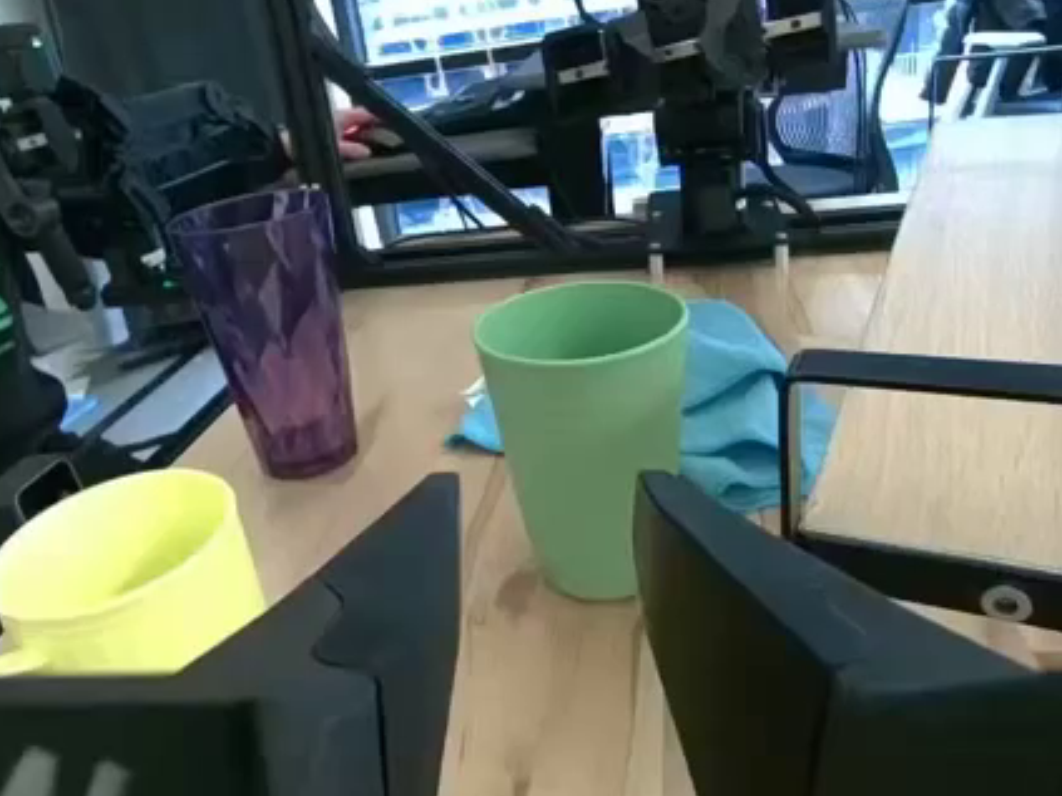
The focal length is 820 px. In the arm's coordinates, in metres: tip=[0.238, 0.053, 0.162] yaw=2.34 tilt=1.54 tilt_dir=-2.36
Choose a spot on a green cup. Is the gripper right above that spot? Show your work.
Green cup: pixel (586, 433)
Going straight down, the gripper lands at: (589, 774)
Error right in the picture ≈ 0.017 m
Error up in the picture ≈ 0.181 m
Picture right, in the arm's axes = (cos(yaw), sin(yaw)) = (cos(2.34), sin(2.34)) = (-0.696, 0.718)
Picture up, in the arm's axes = (-sin(yaw), cos(yaw)) = (-0.718, -0.696)
Move = error right × picture right + error up × picture up = 0.017 × (-0.696, 0.718) + 0.181 × (-0.718, -0.696) = (-0.142, -0.114) m
New position = tip + move = (0.238, 0.053) + (-0.142, -0.114) = (0.096, -0.061) m
Length of the move = √((-0.142)² + (-0.114)²) = 0.182 m
Lined up (within 0.02 m)? 0.182 ≥ 0.02, so no
